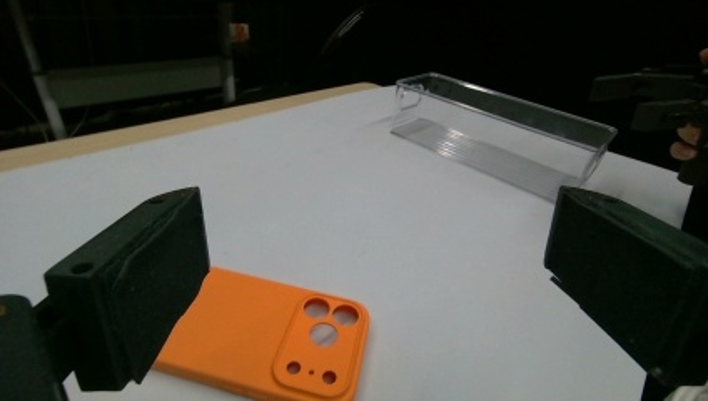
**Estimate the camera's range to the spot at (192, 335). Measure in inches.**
The depth is 8.3 in.

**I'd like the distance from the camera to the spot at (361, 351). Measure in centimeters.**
21.5 cm.

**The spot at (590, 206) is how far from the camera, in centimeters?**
Approximately 8.2 cm.

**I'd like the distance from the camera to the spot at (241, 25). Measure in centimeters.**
That's 198.2 cm.

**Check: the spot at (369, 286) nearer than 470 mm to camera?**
yes

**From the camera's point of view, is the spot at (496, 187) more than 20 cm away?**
yes

